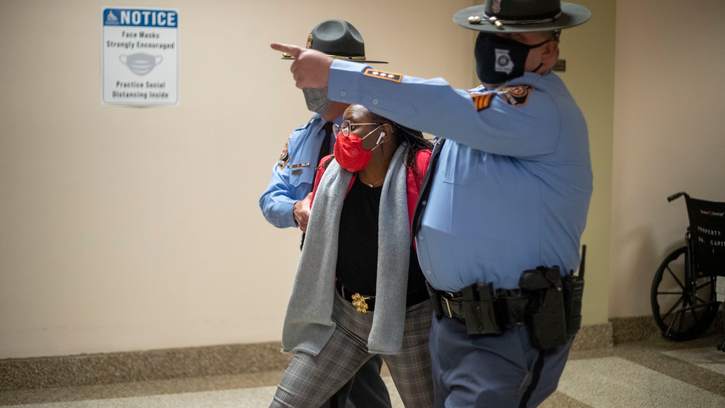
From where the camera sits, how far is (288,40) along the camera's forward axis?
12.2 feet

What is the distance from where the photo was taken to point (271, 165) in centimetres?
376

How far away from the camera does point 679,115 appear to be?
4.38 metres

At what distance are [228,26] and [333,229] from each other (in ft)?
7.14

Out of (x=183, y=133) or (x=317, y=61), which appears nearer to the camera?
(x=317, y=61)

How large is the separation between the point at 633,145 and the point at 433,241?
3.29m

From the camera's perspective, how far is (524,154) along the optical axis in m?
1.44

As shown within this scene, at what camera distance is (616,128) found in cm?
424

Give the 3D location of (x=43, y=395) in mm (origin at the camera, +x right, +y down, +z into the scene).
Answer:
(-1875, 1124, 3445)

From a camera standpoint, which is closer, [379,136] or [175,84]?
[379,136]

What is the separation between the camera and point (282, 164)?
8.57 feet

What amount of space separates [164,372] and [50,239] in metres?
1.06

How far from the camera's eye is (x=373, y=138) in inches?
77.5

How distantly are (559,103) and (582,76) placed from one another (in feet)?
8.96

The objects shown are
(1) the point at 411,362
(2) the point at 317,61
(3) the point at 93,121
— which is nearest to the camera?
(2) the point at 317,61

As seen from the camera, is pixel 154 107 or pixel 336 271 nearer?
pixel 336 271

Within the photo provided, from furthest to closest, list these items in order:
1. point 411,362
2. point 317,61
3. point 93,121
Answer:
point 93,121
point 411,362
point 317,61

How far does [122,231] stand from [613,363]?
3305 millimetres

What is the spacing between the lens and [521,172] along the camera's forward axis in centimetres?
149

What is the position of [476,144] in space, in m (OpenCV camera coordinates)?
(0.28, -0.14, 1.42)

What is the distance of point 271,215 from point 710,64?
3.75 m

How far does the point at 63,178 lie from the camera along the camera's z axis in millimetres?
3514

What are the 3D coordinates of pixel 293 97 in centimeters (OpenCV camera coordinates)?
(-44, -68, 375)
